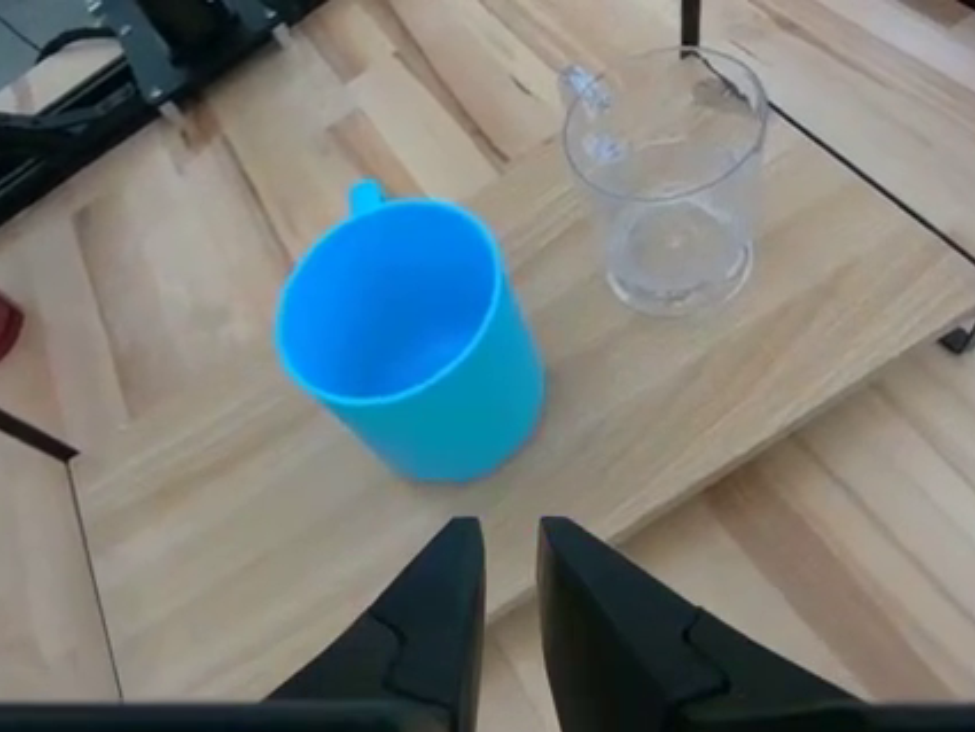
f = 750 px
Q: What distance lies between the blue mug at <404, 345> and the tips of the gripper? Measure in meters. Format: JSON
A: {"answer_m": 0.241}
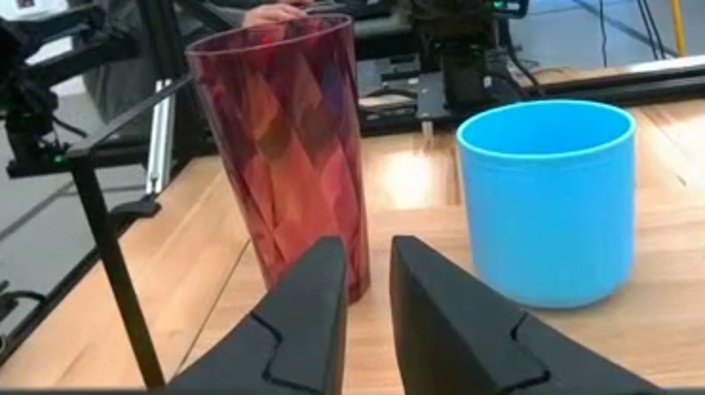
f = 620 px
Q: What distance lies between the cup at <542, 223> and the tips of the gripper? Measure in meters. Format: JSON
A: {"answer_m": 0.208}
